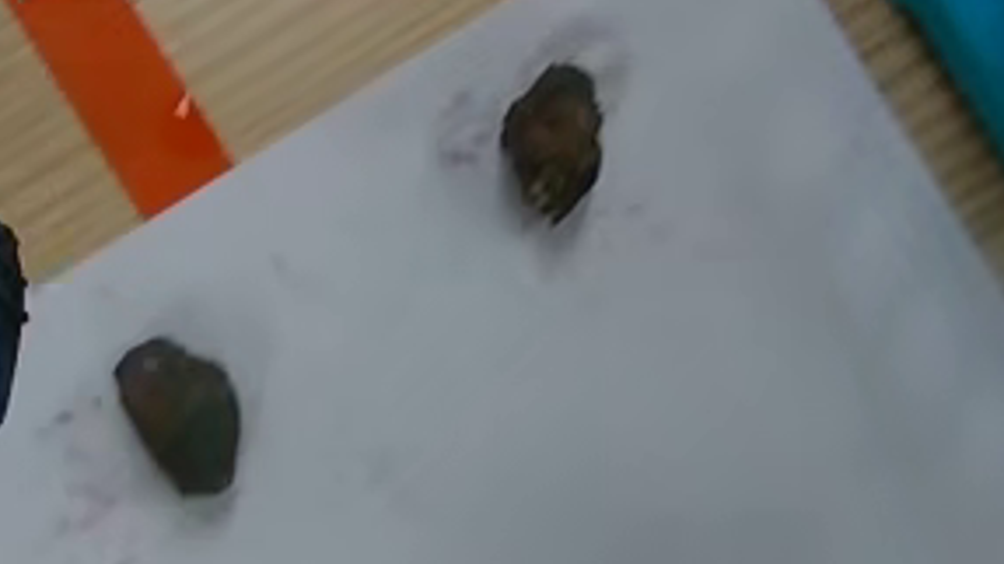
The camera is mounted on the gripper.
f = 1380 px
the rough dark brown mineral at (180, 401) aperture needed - 1.7 cm
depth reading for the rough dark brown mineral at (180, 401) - 23.7 cm
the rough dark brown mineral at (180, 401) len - 2.9 cm
